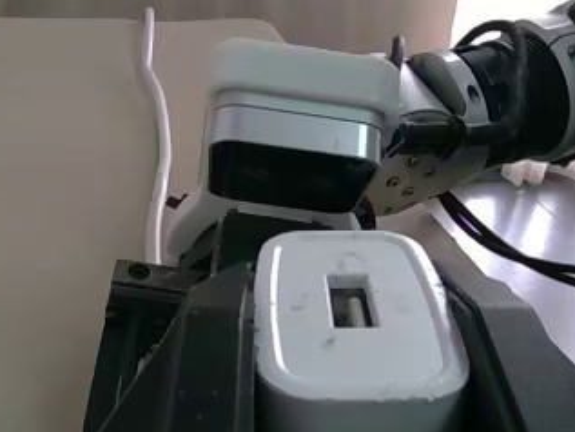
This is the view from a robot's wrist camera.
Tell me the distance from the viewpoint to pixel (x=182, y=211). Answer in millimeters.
225 mm
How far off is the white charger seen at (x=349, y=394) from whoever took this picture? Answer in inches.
2.8 in
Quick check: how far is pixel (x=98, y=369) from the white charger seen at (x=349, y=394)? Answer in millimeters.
134 mm
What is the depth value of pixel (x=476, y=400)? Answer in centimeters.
7.2 cm
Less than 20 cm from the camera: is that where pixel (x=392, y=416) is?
yes
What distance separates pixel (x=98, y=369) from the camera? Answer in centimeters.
19.0 cm
